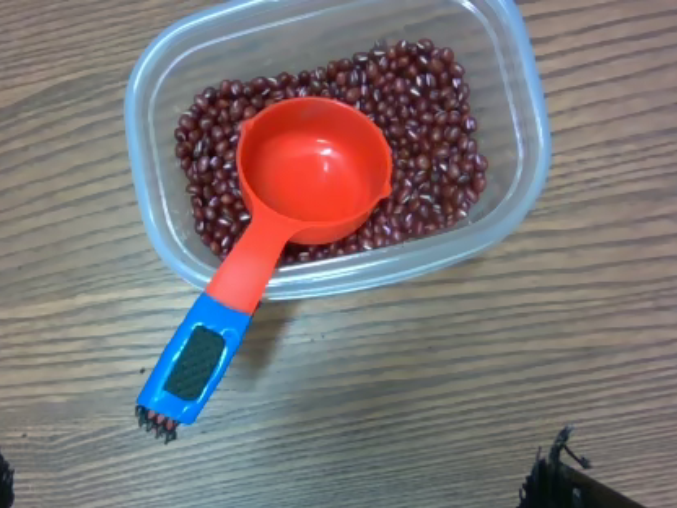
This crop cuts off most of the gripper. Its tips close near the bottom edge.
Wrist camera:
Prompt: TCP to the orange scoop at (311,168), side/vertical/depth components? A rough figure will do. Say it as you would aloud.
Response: One inch right; one inch up; seven inches forward

